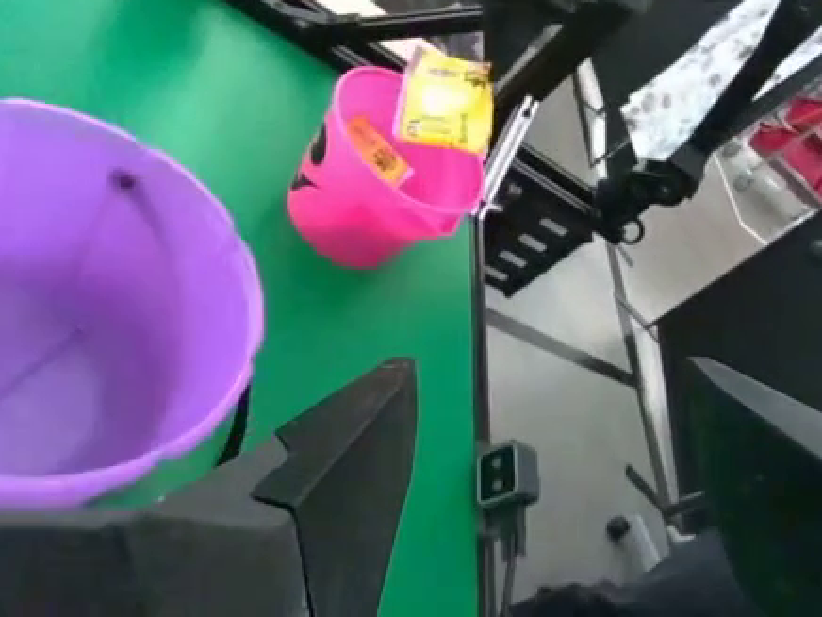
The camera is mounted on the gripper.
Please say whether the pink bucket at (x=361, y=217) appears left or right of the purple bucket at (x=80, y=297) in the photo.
right
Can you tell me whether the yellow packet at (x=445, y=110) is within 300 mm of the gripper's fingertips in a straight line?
No
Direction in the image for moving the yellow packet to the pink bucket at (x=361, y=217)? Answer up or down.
down
